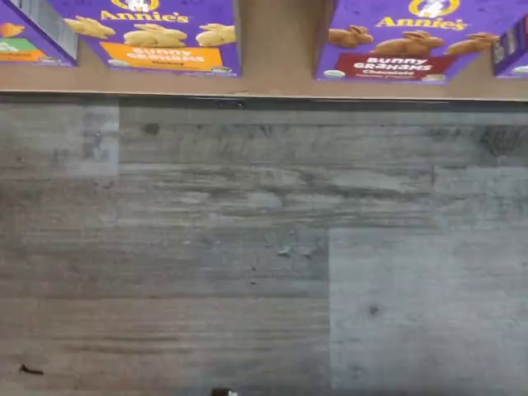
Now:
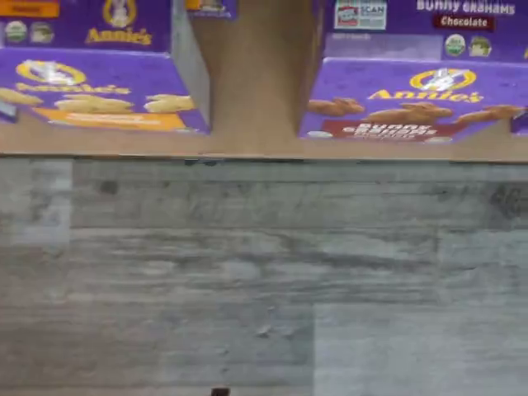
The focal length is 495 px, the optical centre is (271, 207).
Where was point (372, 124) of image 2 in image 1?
[378, 59]
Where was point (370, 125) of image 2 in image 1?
[377, 60]
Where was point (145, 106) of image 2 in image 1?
[197, 37]
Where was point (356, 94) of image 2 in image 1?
[367, 21]
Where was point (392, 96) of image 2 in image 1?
[395, 23]
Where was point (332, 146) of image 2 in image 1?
[344, 87]
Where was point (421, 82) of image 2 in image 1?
[418, 7]
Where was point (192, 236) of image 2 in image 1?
[223, 171]
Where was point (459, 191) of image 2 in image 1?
[452, 133]
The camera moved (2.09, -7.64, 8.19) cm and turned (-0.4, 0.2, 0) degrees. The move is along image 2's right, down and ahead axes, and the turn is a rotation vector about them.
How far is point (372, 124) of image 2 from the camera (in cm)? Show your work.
Match in image 1: (378, 59)
Lens distortion: small
Without the rotation = (378, 59) rotated by (0.4, -0.2, 0) degrees = (376, 55)
Disparity in y = 55 - 124 = -69 px
Pixels from centre = 55 - 207 = -152 px
Depth = (focal length * move down - pixels from centre * move ahead) / disparity = (495 * (-7.64) - (-152) * 8.19) / (-69) = (-3781.8 - (-1244.88)) / (-69) = -2536.92 / (-69) = 36.8 cm
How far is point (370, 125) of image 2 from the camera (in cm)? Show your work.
Match in image 1: (377, 60)
Lens distortion: small
Without the rotation = (377, 60) rotated by (0.4, -0.2, 0) degrees = (375, 56)
Disparity in y = 56 - 125 = -69 px
Pixels from centre = 56 - 207 = -151 px
Depth = (focal length * move down - pixels from centre * move ahead) / disparity = (495 * (-7.64) - (-151) * 8.19) / (-69) = (-3781.8 - (-1236.69)) / (-69) = -2545.11 / (-69) = 36.9 cm
